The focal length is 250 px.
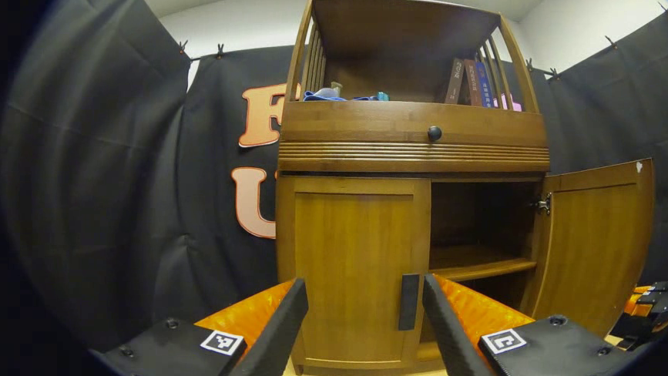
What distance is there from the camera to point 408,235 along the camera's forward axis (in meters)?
0.435

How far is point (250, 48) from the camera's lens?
1.105 meters

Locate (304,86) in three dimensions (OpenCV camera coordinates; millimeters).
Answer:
(-84, -302, 602)

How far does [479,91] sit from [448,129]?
368 millimetres

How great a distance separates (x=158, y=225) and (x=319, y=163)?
0.825m

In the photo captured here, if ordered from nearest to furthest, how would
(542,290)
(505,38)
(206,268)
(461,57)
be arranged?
(542,290) → (505,38) → (461,57) → (206,268)

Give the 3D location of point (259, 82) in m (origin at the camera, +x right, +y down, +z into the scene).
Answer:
(-0.373, -0.557, 1.044)

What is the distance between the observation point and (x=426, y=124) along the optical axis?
430 millimetres

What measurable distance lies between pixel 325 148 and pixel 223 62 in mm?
1108

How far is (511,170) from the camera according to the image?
401mm

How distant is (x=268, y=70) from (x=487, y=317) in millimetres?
1271

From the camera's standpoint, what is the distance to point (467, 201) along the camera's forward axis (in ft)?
2.425

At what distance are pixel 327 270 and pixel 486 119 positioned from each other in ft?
1.538

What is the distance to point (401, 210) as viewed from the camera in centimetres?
43.7

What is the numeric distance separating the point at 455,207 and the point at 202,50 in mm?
1626

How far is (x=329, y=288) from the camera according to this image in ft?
1.468

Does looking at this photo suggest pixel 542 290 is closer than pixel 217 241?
Yes

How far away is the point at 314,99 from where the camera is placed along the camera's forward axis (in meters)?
0.557

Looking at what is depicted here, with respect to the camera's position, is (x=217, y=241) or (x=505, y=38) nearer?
(x=505, y=38)

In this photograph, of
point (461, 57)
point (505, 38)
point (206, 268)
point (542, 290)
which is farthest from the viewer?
point (206, 268)

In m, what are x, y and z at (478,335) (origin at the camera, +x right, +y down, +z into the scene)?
(0.056, 0.073, 0.072)

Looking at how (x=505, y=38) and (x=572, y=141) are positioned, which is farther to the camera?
(x=572, y=141)

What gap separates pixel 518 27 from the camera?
1464mm
